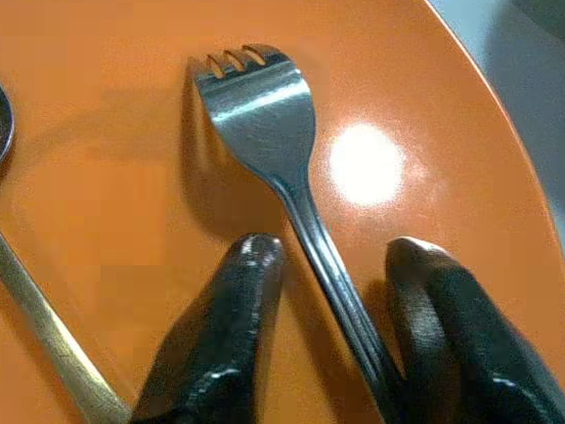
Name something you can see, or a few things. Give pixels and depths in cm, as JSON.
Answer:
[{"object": "fork", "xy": [277, 143], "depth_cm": 10.7}]

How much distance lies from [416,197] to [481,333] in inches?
2.02

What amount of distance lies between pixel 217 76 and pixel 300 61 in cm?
2.5

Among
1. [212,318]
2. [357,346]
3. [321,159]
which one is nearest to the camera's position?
[212,318]

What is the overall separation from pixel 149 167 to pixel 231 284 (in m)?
0.050

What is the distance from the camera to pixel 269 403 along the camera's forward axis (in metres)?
0.093

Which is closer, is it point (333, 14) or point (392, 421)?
point (392, 421)

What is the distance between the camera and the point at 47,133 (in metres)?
0.110

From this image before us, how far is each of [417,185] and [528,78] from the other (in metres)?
0.064

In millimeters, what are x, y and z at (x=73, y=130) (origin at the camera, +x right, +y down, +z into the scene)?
(-56, -22, 111)

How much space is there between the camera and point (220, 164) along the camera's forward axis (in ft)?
0.359

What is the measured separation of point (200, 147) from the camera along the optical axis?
11.1 cm

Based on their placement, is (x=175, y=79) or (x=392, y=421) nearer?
(x=392, y=421)

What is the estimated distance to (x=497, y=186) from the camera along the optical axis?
0.353 ft

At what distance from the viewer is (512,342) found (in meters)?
0.062

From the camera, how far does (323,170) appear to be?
0.109 m

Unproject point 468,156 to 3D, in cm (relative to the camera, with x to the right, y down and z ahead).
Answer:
(5.2, -1.5, 11.2)

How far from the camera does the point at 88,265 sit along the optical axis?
0.331 feet
